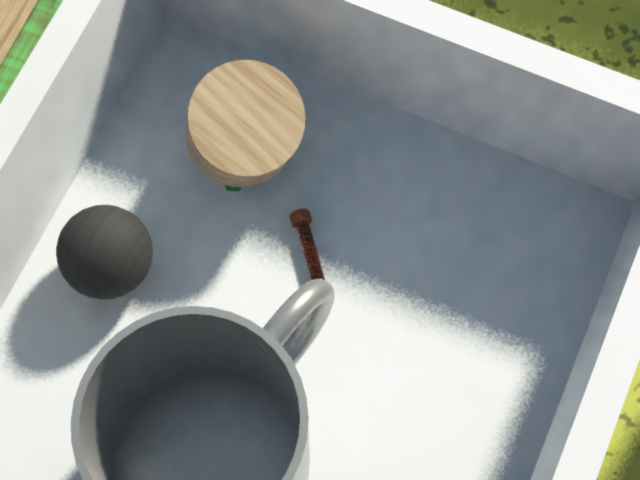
**how far away is the bolt at 307,241 from the camera in this shot
I need it in mm.**
The bolt at 307,241 is at a depth of 510 mm.

**I'd like the distance from the camera to the point at 256,377. I need it in mm.**
From the viewpoint of this photo, the point at 256,377 is 487 mm away.

**Is the cylinder at 244,123 less than 800 mm away from where the picture was taken?**
yes

**From this vantage point, how far off is the point at 405,322 (mm)?**
Relative to the camera, the point at 405,322 sits at a depth of 504 mm.

**Measure the straight-line distance from the point at 405,322 to the bolt at 307,241. I need it in mm.**
The distance from the point at 405,322 to the bolt at 307,241 is 55 mm.

